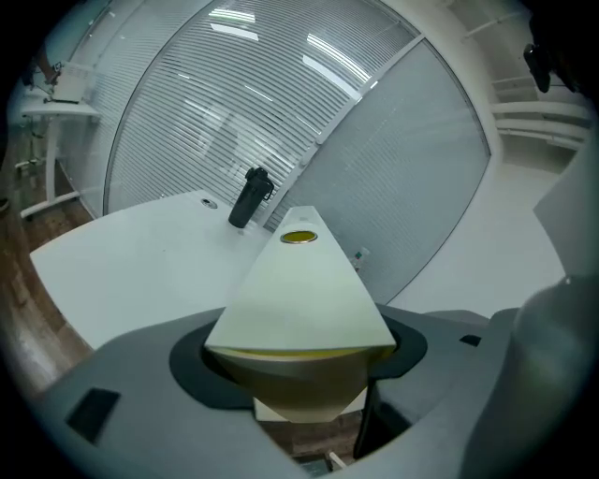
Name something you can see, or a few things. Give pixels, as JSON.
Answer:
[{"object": "board", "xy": [300, 290]}, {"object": "small brass ring", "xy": [298, 238]}]

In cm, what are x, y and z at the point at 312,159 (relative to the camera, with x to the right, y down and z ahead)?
(4.9, -32.7, 55.5)

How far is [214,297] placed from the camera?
0.729 ft

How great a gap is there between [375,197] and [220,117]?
81.1cm

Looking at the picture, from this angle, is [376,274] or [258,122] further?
[376,274]

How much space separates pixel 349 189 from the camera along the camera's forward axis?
61.6cm

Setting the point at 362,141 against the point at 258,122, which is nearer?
the point at 258,122

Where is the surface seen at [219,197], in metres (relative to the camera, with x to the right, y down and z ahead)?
(-0.368, -0.176, 0.580)

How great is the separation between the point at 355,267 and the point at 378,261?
0.29 meters

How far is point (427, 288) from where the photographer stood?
2.520 feet

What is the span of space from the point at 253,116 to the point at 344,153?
42.6 centimetres

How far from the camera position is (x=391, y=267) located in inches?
32.04

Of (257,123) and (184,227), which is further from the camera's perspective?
(257,123)

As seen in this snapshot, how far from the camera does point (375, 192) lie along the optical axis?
630mm

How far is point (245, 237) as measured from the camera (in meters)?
0.47

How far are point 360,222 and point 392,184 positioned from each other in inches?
10.14

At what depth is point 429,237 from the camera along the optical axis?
2.507 ft

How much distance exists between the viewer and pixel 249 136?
503 mm
